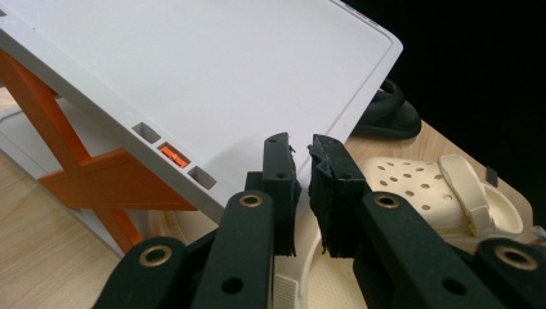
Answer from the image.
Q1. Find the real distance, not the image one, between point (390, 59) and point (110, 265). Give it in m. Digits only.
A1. 0.274

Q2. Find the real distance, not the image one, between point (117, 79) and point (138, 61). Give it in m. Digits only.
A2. 0.016

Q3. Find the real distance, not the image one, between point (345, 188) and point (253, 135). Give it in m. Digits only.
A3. 0.053

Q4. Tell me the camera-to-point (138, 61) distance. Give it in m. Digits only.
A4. 0.124

